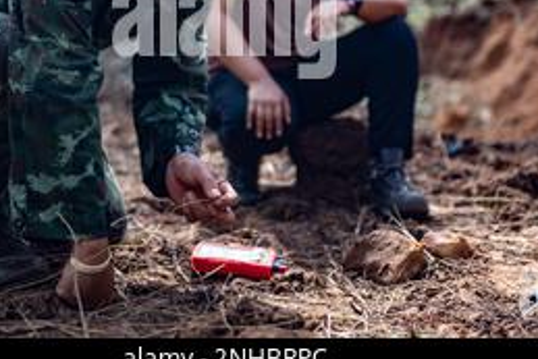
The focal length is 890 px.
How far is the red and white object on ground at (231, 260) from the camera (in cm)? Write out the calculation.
Opposite edges: (189, 259), (284, 267)
Physical size ≈ 29.1 cm
Size in the image = √((284 - 189)² + (267 - 259)²) = 95 px
Distance = focal length × physical size / size in the image = 890 × 29.1 / 95 = 272.6 cm
